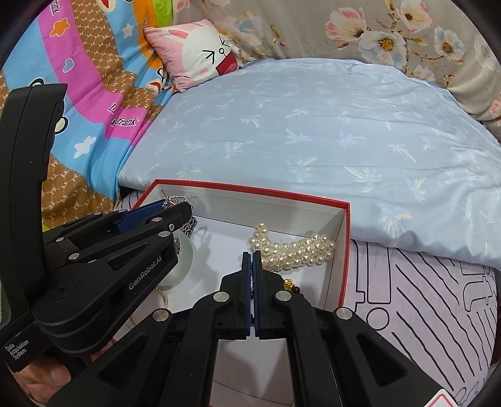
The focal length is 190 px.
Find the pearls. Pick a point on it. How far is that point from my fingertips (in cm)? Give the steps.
Where the fingertips would meet: pixel (253, 264), depth ~ 12.9 cm
Pearls: pixel (294, 247), depth ~ 18.4 cm
Forward = object depth - fingertip depth = 18.4 - 12.9 = 5.5 cm
Right of the fingertips ~ 4.1 cm
Down from the fingertips ~ 0.0 cm
Straight-line distance = sqrt(forward**2 + right**2 + down**2) = sqrt(5.5**2 + 4.1**2 + 0.0**2) = 6.9 cm
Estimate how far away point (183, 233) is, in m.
0.21
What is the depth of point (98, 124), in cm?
32.4
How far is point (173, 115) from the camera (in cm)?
43.6
